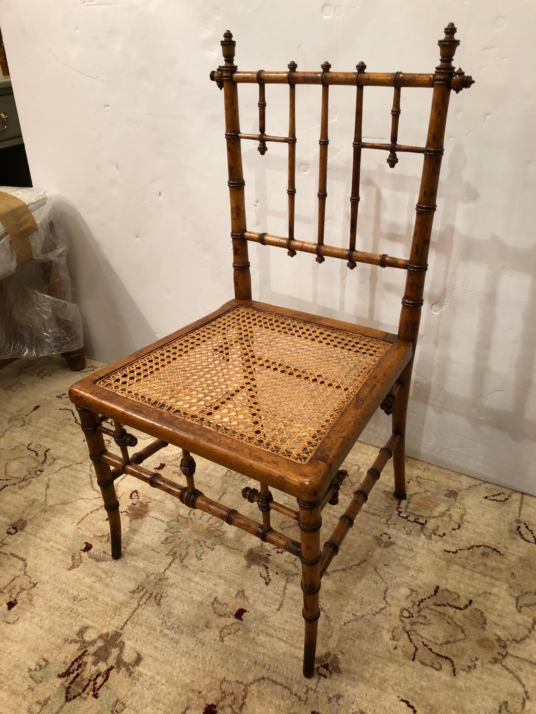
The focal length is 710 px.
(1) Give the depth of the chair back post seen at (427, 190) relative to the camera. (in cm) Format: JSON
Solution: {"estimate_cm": 97.7}
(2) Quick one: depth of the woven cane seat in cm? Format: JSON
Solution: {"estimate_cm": 102.4}
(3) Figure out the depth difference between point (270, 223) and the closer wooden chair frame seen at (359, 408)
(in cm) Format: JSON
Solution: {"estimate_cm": 35.0}
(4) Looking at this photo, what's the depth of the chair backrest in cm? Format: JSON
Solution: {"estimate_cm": 96.8}
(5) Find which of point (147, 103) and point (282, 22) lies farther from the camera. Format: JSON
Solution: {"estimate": "point (147, 103)"}
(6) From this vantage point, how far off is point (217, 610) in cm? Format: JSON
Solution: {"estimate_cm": 109.1}
